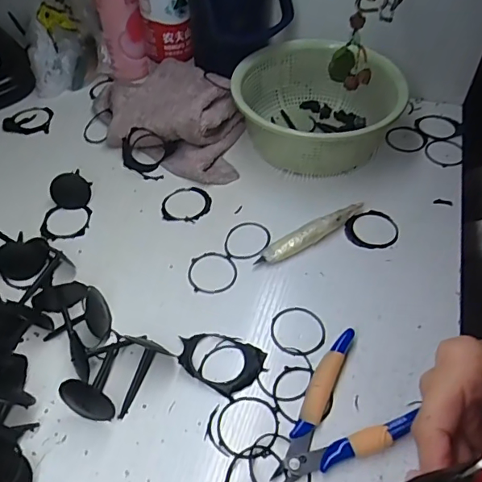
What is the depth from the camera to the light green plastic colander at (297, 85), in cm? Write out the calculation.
Edges: (232, 98), (408, 98)
Actual span parallel to the image plane ≈ 19.1 cm
Apparent span = 408 − 232 = 176 px
Focal length ≈ 480 px
Distance from the camera = focal length × actual span / apparent span = 480 × 19.1 / 176 = 52.1 cm
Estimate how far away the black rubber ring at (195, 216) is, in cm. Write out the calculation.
Edges: (161, 204), (211, 204)
Actual span parallel to the image plane ≈ 5.1 cm
Apparent span = 211 − 161 = 50 px
Distance from the camera = focal length × actual span / apparent span = 480 × 5.1 / 50 = 49.0 cm
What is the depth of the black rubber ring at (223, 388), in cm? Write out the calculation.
Edges: (179, 337), (263, 369)
Actual span parallel to the image plane ≈ 6.9 cm
Apparent span = √((263 − 179)² + (369 − 337)²) = 90 px
Distance from the camera = focal length × actual span / apparent span = 480 × 6.9 / 90 = 36.8 cm
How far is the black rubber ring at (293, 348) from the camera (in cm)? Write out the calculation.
Edges: (270, 332), (326, 332)
Actual span parallel to the image plane ≈ 4.5 cm
Apparent span = 326 − 270 = 56 px
Distance from the camera = focal length × actual span / apparent span = 480 × 4.5 / 56 = 38.6 cm
